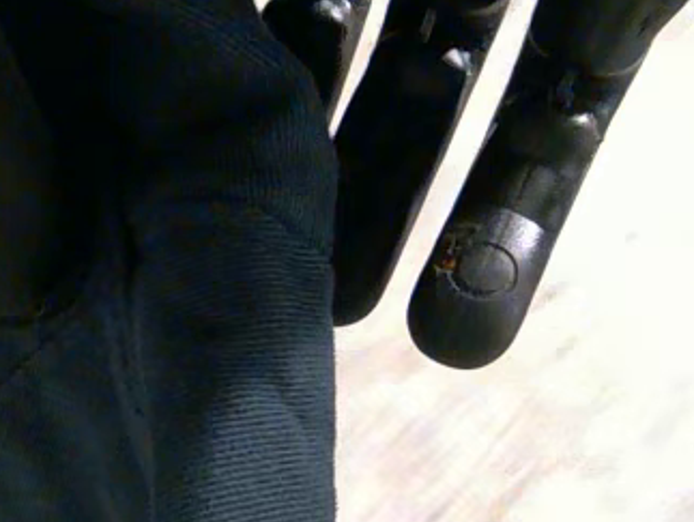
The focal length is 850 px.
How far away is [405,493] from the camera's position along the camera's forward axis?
1.946ft

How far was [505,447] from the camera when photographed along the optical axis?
2.080 feet

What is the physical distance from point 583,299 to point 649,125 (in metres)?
0.202

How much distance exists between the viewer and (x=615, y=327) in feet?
2.337

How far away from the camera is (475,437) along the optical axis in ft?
2.067

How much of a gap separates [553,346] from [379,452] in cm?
17.3

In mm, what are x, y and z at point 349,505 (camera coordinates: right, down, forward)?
(2, 168, 576)

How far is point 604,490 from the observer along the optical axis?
643mm

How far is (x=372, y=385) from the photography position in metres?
0.623

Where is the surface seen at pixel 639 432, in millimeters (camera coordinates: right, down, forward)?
(219, 132, 675)

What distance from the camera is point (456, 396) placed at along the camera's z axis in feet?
2.100

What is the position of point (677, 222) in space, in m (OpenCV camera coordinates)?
(0.277, -0.030, 0.781)

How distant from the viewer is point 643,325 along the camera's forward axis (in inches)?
28.41

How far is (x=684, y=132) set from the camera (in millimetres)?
832
